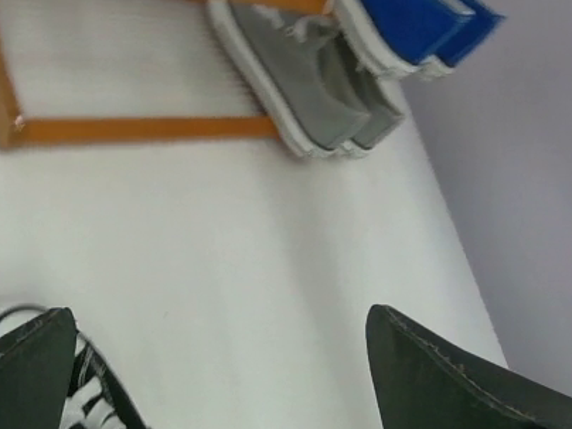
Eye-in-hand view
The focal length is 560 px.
Where does the blue shoe at (398, 16) sit laterally compared with the fingertips? For the blue shoe at (398, 16): 14.1 cm right.
How far in front of the tool tip does the blue shoe at (398, 16) sit along the approach axis, ignoring sideways offset? Roughly 34.3 cm ahead of the tips.
